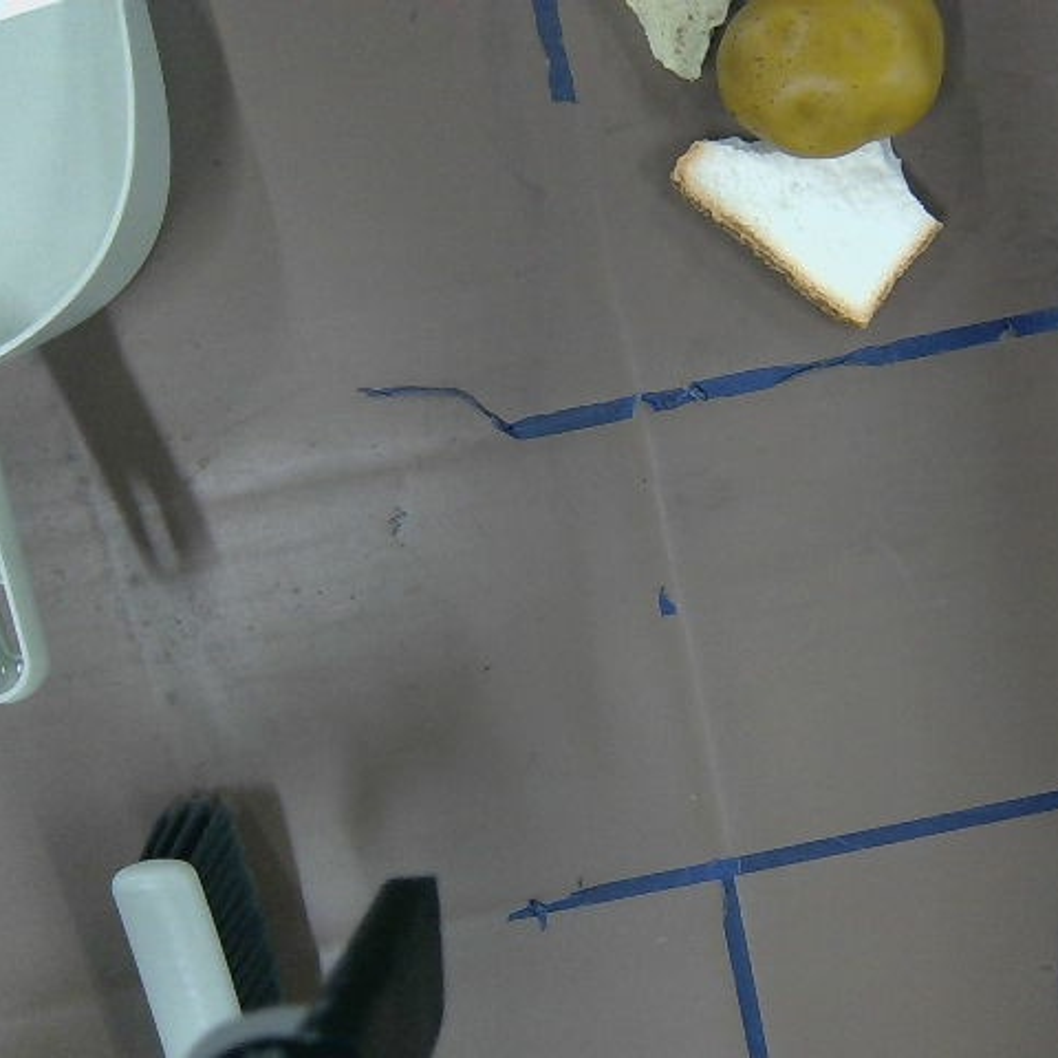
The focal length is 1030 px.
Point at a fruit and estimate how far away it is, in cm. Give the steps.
Pixel: (823, 78)
Edge pixels: (719, 78), (940, 78)
Size in the image = 940 − 719 = 221 px
Real size ≈ 8.7 cm
Depth = focal length × real size ÷ size in the image = 1030 × 8.7 ÷ 221 = 40.5 cm
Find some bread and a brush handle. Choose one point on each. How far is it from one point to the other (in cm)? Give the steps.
Bread: pixel (840, 225), depth ≈ 44.7 cm
Brush handle: pixel (170, 931), depth ≈ 45.3 cm
Gap in the image plane ≈ 42.8 cm
Depth gap = 45.3 − 44.7 = 0.6 cm
Straight-line distance = √(gap in the image plane² + depth gap²) = √(42.8² + 0.6²) = 42.8 cm
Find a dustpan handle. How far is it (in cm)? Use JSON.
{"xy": [3, 644], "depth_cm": 40.5}
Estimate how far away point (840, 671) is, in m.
0.504
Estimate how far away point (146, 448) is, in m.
0.468
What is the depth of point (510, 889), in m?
0.521
